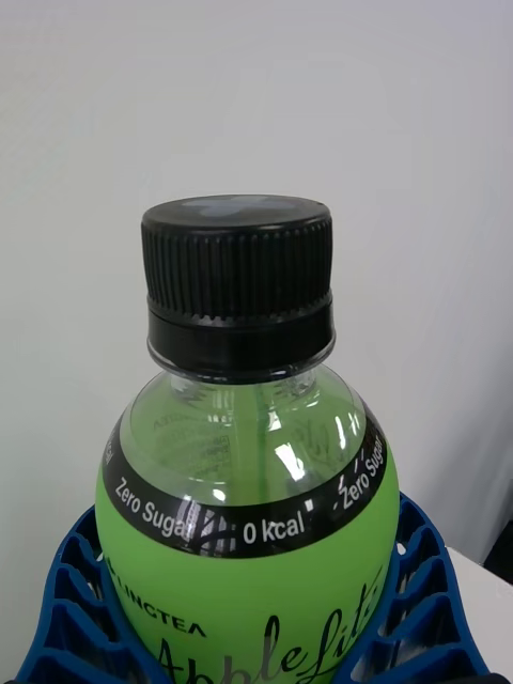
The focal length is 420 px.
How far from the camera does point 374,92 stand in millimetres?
303

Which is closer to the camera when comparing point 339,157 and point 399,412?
point 339,157

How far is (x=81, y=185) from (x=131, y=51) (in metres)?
0.067

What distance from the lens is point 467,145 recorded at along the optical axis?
15.85 inches

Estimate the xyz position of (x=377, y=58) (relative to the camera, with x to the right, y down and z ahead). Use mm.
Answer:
(87, -202, 294)

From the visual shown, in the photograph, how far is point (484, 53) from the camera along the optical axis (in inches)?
14.71

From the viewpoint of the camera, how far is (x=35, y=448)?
0.763 ft

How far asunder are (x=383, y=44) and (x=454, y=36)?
3.81 inches

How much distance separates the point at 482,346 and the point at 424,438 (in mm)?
159

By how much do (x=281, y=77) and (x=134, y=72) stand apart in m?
0.093

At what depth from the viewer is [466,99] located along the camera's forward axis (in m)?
0.377

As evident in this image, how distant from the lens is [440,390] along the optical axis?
558 millimetres

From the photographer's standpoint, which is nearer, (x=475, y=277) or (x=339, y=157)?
(x=339, y=157)

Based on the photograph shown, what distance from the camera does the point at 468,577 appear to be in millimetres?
578

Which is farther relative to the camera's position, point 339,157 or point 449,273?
point 449,273

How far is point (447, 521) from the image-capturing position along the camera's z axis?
757 millimetres

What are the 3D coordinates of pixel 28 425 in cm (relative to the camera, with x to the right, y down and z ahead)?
(-12.4, 4.4, 22.7)

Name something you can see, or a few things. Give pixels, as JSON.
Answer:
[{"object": "green bottle", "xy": [251, 534]}]
